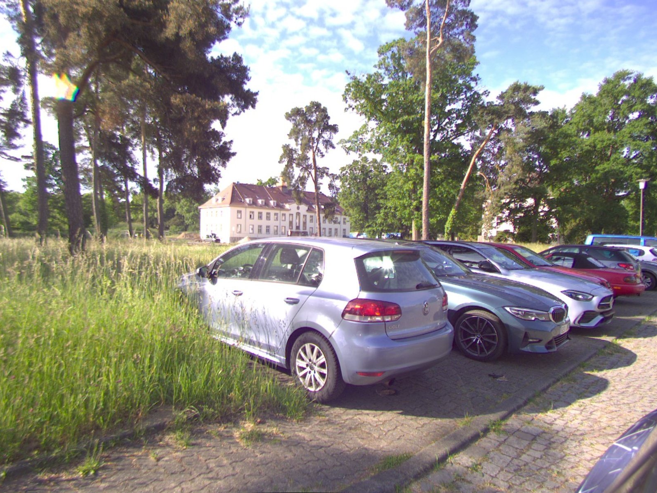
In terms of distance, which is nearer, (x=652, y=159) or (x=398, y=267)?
(x=398, y=267)

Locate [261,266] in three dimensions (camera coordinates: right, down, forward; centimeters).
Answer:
(-74, 21, 448)

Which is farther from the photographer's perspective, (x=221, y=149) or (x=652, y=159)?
(x=652, y=159)

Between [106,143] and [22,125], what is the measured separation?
3.74 m

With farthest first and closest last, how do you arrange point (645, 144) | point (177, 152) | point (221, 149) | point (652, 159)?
point (652, 159) > point (645, 144) > point (177, 152) > point (221, 149)

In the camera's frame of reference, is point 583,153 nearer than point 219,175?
No

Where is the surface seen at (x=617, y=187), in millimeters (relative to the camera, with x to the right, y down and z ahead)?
(43811, -8671, 65411)

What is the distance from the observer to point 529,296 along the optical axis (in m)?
5.32

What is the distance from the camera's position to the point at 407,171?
50969 millimetres

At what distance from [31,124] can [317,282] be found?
6.23 meters

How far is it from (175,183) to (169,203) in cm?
4385

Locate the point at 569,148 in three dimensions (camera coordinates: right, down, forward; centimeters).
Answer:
(3695, -1456, 6567)

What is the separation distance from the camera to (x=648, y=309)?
9.94 meters

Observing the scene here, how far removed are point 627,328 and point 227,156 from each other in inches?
331

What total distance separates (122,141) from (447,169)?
53.7 metres

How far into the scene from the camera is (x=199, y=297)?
4.63 meters

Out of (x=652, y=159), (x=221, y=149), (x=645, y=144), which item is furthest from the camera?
(x=652, y=159)

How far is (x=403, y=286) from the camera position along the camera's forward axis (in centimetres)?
380

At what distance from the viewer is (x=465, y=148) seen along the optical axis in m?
58.4

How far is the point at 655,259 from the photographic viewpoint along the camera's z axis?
1504 centimetres

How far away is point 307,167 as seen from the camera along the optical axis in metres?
63.9

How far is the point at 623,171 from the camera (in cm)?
6031

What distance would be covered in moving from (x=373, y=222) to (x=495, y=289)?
7477 centimetres
